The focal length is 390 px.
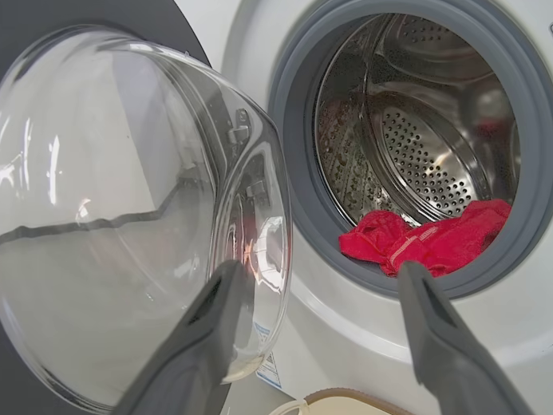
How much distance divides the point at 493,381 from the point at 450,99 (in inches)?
28.35

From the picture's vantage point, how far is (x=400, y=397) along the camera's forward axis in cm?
48.2

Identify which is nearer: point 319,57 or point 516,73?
point 516,73

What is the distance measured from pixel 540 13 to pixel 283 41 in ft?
0.84

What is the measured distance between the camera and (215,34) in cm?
49.6

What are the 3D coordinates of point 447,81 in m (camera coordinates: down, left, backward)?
(-0.222, -0.298, -0.681)

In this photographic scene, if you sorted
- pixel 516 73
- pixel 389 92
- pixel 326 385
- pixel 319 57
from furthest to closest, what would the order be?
pixel 389 92 → pixel 326 385 → pixel 319 57 → pixel 516 73

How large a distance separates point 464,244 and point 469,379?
1.321 feet

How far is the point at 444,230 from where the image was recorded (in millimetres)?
469

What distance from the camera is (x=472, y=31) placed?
1.009 ft

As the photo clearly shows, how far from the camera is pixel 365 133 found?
81.4 centimetres

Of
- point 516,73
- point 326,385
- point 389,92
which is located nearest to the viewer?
point 516,73

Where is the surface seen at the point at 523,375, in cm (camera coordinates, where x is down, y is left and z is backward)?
(16.3, -24.0, -34.9)

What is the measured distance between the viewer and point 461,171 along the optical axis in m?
0.71

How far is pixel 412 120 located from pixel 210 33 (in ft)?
1.42

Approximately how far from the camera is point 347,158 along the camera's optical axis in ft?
2.53

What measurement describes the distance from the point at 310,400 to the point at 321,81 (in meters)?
0.43

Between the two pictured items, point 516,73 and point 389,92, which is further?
point 389,92

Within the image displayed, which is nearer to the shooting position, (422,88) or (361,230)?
(361,230)

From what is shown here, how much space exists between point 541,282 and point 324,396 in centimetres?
33.3

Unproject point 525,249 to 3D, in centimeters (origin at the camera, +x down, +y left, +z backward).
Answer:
(3.7, -22.2, -33.0)

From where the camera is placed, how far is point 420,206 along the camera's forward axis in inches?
31.41

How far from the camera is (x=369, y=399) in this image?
513 mm
